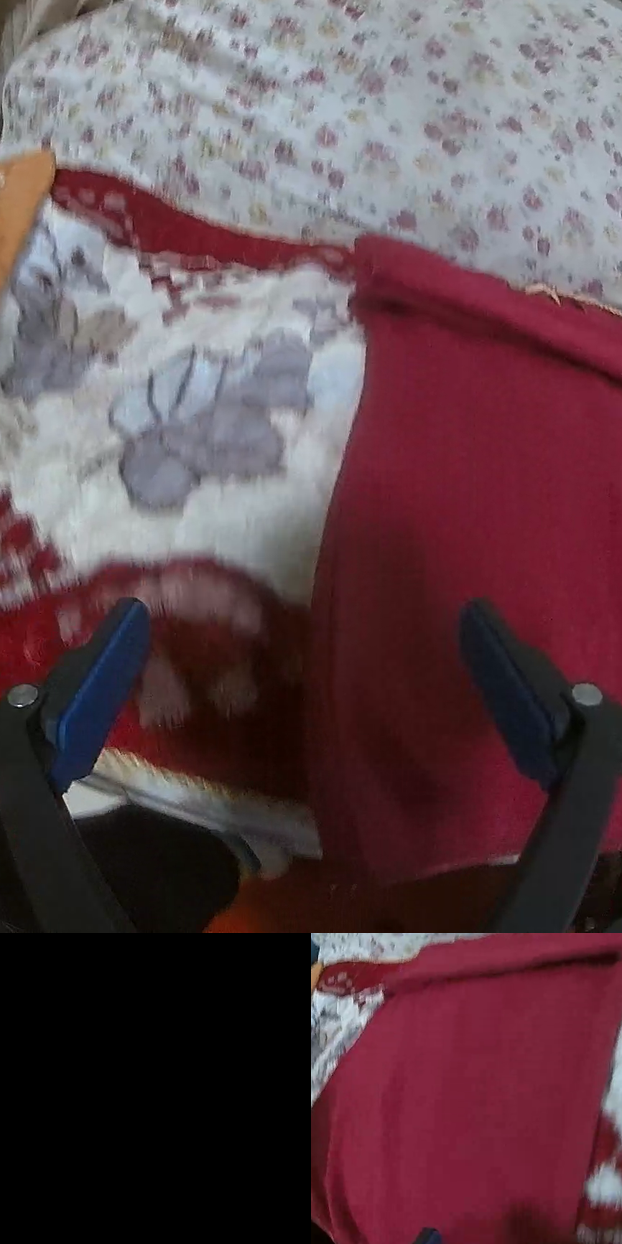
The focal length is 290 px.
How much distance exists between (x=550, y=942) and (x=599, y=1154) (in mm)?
229

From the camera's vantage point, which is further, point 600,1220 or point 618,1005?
point 618,1005

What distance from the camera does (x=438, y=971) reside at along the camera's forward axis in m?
0.354

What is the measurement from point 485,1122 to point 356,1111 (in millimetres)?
154

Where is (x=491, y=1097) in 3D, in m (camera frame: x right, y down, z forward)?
(0.018, 0.007, 0.209)

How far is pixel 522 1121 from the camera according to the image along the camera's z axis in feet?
0.611

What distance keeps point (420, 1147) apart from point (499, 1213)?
0.276 ft

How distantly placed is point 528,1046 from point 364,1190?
17.8 centimetres

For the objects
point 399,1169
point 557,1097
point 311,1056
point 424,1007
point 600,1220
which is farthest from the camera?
point 311,1056

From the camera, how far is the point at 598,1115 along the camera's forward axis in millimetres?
159

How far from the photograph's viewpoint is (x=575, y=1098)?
173 millimetres

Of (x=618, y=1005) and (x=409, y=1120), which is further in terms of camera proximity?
(x=409, y=1120)

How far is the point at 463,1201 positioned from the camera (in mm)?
180

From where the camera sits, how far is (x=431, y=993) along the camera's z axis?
353 millimetres

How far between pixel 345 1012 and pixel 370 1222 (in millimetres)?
531

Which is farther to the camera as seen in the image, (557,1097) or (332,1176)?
(332,1176)

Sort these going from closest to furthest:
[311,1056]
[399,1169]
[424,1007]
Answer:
[399,1169], [424,1007], [311,1056]

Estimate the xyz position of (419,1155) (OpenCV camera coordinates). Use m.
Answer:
(-0.037, 0.049, 0.218)

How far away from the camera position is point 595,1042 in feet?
0.610

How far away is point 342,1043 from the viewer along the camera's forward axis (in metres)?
0.445

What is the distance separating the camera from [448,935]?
0.565 m

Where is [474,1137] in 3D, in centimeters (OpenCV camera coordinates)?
(0.6, 3.3, 20.0)

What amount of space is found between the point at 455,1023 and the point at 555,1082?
0.129m
